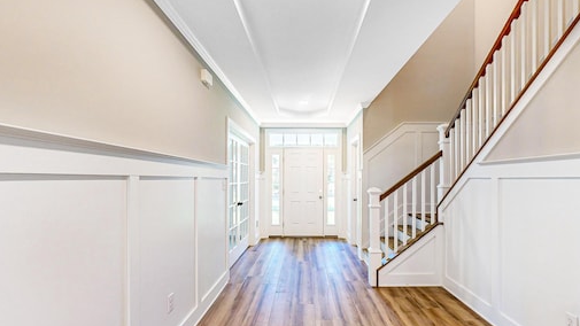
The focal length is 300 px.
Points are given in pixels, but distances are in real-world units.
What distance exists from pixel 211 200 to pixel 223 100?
1.16 metres

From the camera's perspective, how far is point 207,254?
9.24ft

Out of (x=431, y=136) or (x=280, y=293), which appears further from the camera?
(x=431, y=136)

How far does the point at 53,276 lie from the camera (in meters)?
1.13

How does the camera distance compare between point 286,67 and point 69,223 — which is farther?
point 286,67

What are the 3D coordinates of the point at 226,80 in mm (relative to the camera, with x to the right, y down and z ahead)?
(-692, -909, 3483)

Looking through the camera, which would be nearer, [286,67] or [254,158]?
[286,67]

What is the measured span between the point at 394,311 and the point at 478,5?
463 cm

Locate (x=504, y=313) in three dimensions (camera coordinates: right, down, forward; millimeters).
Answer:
(1650, 1159, 2170)

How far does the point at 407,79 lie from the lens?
4.67 m

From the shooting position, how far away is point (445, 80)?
4610mm

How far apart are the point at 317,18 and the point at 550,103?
1.68m

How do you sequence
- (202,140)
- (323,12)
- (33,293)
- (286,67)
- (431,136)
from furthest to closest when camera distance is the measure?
(431,136), (286,67), (202,140), (323,12), (33,293)

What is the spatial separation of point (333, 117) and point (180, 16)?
3.73m

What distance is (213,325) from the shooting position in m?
2.48

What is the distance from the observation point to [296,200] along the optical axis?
6.13 metres

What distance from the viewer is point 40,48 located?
3.67ft

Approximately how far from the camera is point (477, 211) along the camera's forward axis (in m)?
2.58

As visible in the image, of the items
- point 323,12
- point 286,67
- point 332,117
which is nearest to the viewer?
point 323,12

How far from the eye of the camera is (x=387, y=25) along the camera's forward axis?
224cm

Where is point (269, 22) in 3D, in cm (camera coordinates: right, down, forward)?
(-15, -109, 242)

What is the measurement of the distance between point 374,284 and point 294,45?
2.60m

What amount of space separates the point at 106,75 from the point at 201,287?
6.20 feet
